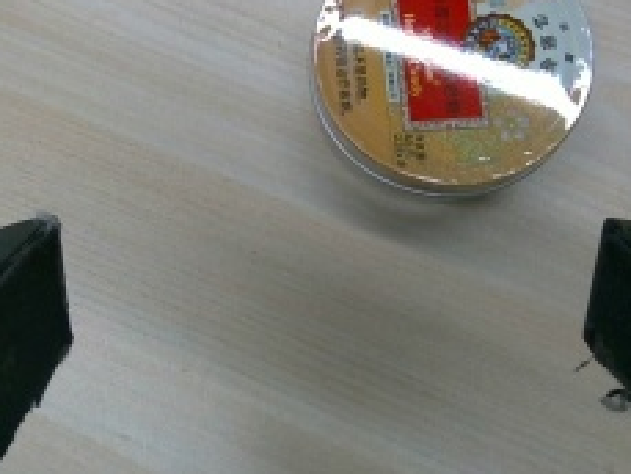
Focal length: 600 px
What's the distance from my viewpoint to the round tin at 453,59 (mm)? Around 149 millimeters.
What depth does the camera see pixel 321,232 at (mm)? Around 170 millimeters.
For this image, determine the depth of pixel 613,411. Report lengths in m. Around 0.164 meters.
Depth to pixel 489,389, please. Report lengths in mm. Around 165 millimeters.
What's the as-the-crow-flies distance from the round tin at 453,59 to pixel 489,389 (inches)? Around 3.4 inches.
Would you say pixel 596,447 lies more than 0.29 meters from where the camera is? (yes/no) No.
